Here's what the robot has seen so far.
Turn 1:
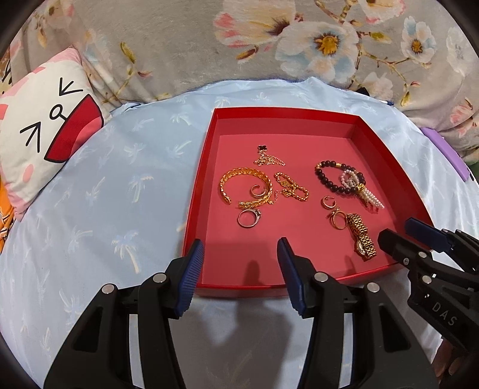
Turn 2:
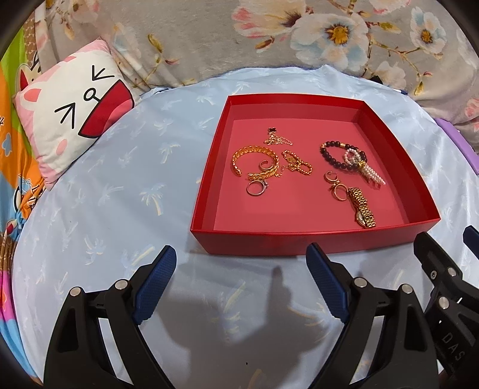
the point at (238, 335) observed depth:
4.6 in.
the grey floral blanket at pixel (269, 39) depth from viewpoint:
13.2 in.
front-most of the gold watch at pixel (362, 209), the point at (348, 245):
The point at (348, 245).
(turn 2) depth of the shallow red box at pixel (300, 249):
5.5 in.
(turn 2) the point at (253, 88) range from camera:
13.9 in.
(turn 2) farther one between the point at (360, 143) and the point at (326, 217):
The point at (360, 143).
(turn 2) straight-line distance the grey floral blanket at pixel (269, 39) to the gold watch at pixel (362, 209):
17.4 in.
